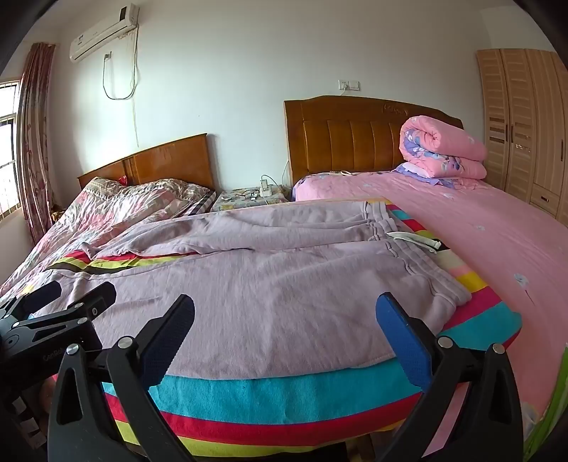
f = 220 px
Input: From the camera, how far is the surface at [265, 181]?
a: 1.55 m b: 2.50 m
Output: a
Input: How far is the surface at [191, 113] from me, looking through this camera?
a: 0.78 m b: 2.67 m c: 4.93 m d: 1.44 m
Output: d
Input: What's the camera's distance to the surface at [271, 166]?
a: 1.70 m b: 0.51 m c: 0.76 m d: 1.14 m
Output: a
